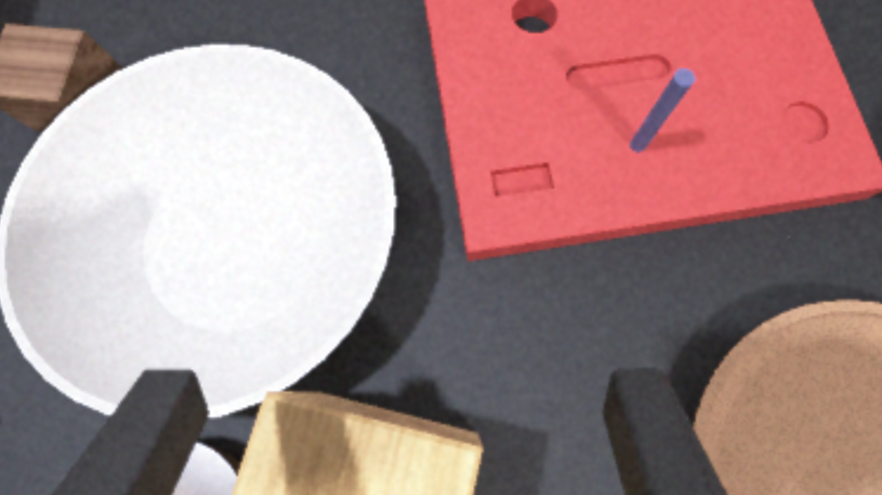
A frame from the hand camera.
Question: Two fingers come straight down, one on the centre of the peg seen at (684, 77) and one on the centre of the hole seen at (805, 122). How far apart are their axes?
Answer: Around 6.9 centimeters

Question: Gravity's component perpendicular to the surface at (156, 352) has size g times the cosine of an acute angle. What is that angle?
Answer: Around 44°

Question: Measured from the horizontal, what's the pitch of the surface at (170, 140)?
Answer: Around 43°

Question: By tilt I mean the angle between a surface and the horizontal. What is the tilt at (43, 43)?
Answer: Around 0°

